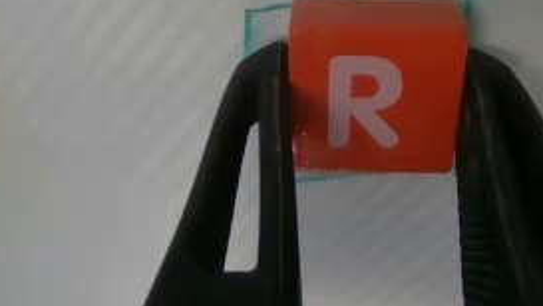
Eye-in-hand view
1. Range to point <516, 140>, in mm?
around 96 mm
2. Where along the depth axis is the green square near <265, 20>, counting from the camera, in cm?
around 11.9 cm
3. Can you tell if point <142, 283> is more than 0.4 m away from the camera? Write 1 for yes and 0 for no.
0
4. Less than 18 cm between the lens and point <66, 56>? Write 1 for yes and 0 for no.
1
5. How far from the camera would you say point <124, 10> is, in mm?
around 121 mm
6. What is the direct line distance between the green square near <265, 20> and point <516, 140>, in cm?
around 5.0 cm
